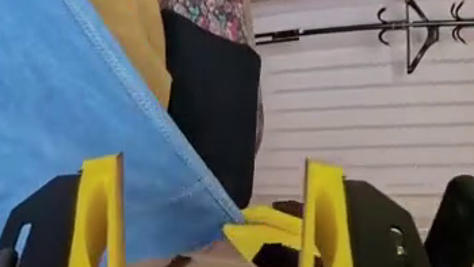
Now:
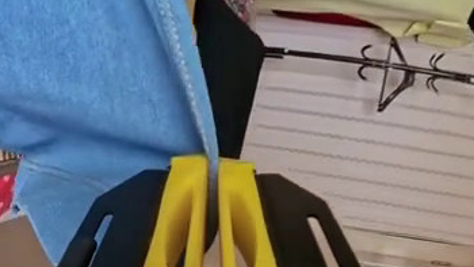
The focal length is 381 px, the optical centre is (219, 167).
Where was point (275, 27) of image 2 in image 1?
[284, 9]
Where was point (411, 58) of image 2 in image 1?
[430, 13]
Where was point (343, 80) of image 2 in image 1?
[366, 49]
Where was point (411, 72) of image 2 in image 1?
[433, 27]
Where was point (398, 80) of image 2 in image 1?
[423, 38]
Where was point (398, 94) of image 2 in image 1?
[426, 51]
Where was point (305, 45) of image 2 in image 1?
[319, 21]
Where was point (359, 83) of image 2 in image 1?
[383, 48]
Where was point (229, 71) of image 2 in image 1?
[224, 100]
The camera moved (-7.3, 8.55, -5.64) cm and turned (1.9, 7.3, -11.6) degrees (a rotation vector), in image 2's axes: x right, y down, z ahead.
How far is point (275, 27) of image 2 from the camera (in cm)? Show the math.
Same point in image 1: (284, 9)
Lens distortion: too large to triangulate
Depth ≈ 246.5 cm
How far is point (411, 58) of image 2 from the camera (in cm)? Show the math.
Same point in image 1: (430, 13)
Lens distortion: too large to triangulate
Depth ≈ 228.1 cm
